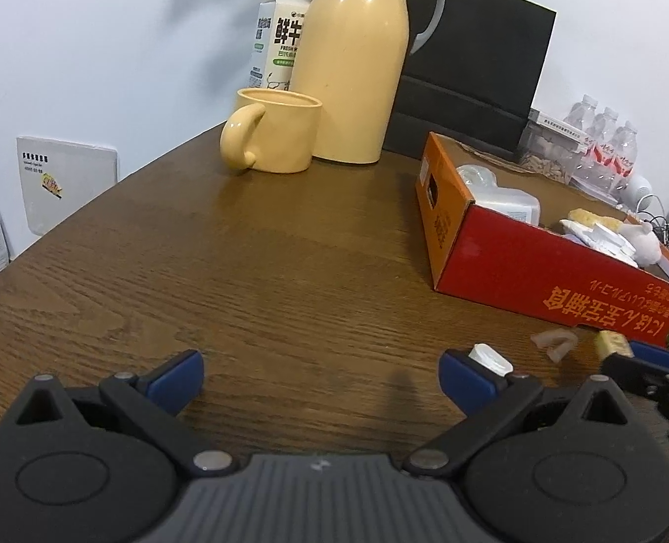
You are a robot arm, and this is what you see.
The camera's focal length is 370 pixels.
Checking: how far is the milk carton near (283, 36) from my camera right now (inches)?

It's about 17.1in away.

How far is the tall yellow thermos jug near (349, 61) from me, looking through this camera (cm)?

Estimated at 37.7cm.

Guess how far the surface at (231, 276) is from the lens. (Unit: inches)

Its depth is about 8.8in.

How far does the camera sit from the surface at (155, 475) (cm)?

The depth is 5.1cm.

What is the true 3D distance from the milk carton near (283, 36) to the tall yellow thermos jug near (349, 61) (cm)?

I get 13.4cm.

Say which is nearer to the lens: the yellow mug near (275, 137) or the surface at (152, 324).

The surface at (152, 324), I think.

